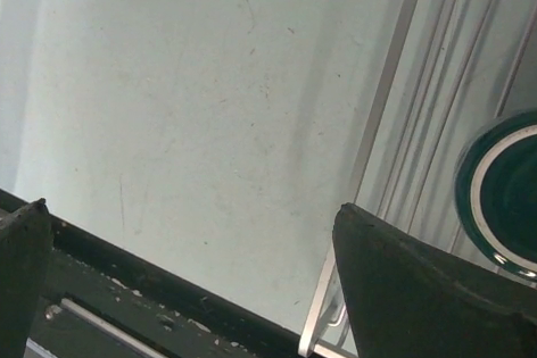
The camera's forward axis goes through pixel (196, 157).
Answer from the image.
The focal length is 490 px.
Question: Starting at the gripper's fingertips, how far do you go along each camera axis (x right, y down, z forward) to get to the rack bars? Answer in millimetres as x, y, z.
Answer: (148, -91, 211)

